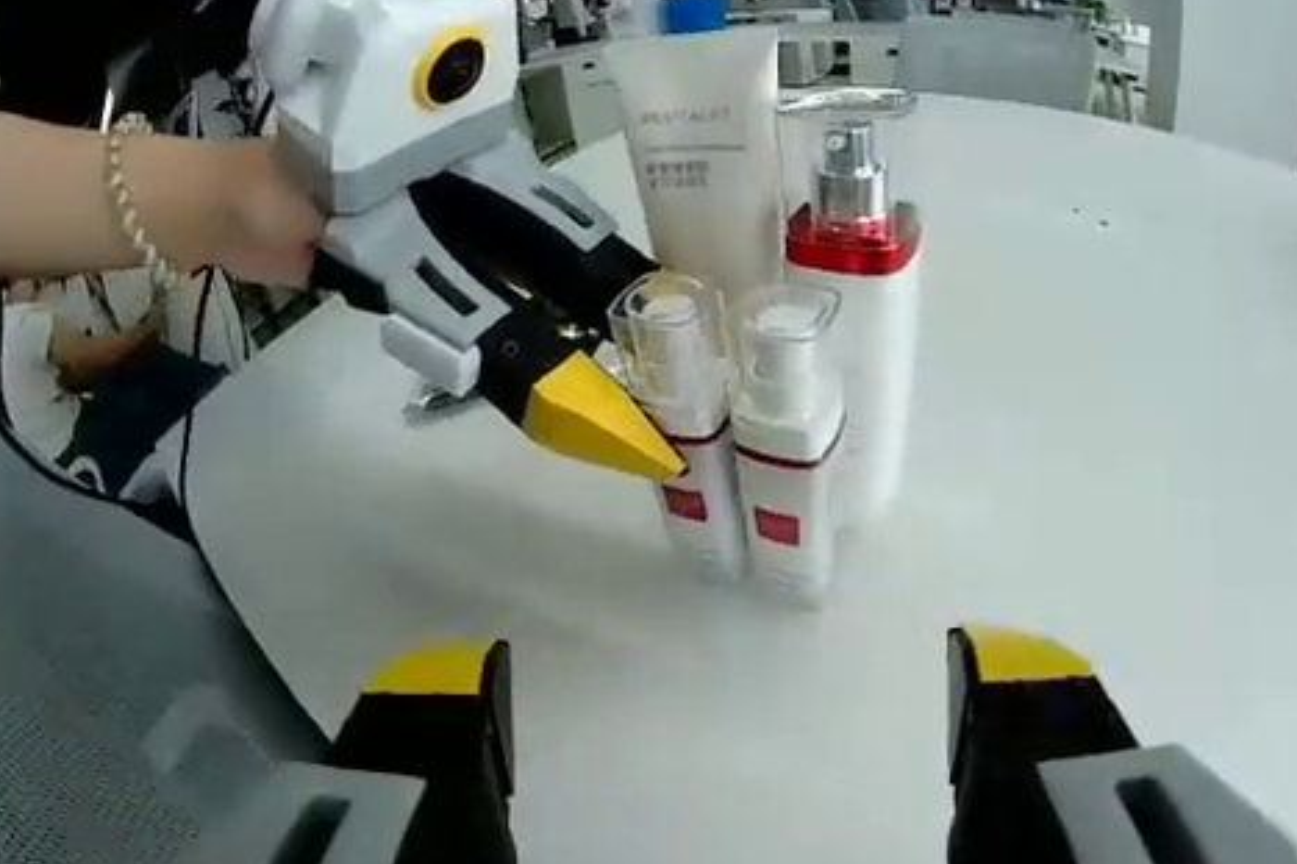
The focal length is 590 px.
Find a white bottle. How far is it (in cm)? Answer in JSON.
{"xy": [792, 398], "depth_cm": 15.1}
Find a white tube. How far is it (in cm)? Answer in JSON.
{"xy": [698, 93], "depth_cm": 16.9}
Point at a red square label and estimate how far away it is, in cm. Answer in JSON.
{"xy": [779, 529], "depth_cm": 17.8}
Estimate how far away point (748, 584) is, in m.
0.219
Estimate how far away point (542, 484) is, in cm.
27.5
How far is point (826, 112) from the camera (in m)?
0.151
